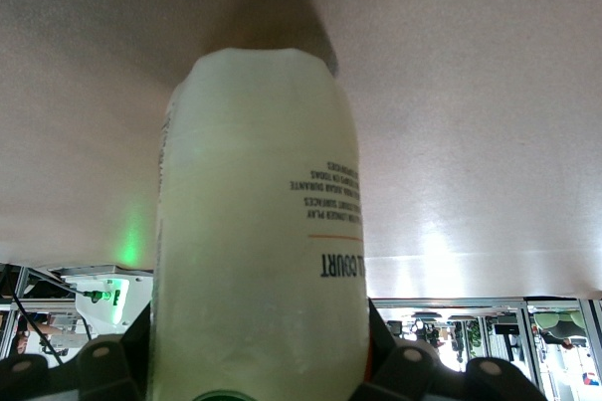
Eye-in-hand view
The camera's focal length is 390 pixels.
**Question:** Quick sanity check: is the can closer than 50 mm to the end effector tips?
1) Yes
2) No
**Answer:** 2

